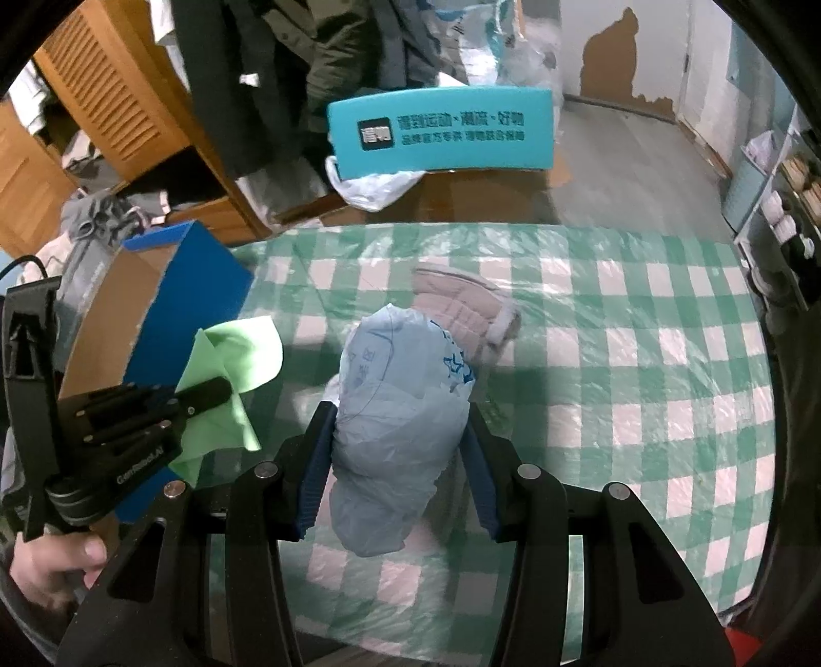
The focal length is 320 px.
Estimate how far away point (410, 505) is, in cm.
9.8
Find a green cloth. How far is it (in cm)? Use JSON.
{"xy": [243, 350], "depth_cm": 20.7}
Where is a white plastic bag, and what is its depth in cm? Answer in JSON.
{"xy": [406, 380], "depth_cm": 10.1}
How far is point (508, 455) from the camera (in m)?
0.083
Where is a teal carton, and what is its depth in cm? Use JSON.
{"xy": [466, 126], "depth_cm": 38.8}
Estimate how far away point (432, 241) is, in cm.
30.8
